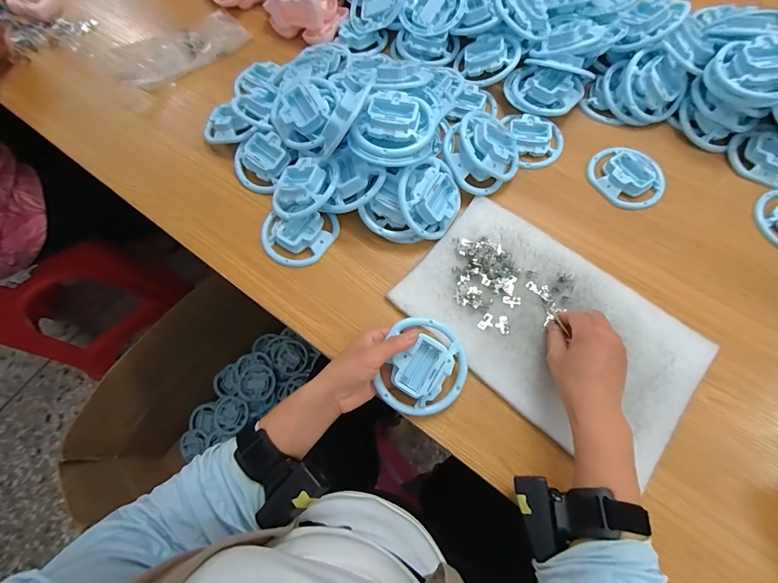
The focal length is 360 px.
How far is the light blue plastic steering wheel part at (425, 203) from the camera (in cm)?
47.3
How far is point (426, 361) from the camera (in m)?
0.384
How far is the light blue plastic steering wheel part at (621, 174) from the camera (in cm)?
51.6
